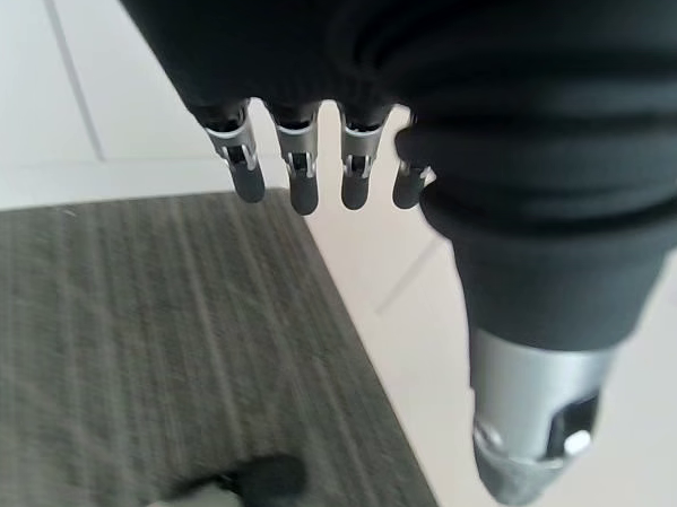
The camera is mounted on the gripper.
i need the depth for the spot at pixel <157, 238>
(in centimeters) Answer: 68.3 cm
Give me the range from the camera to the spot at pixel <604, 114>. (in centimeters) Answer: 4.0 cm
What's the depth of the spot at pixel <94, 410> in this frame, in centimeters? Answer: 48.7 cm
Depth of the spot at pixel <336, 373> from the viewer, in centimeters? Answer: 60.5 cm
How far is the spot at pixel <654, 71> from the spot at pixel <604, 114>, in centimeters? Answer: 0.6 cm
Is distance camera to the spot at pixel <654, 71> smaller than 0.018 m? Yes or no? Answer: no
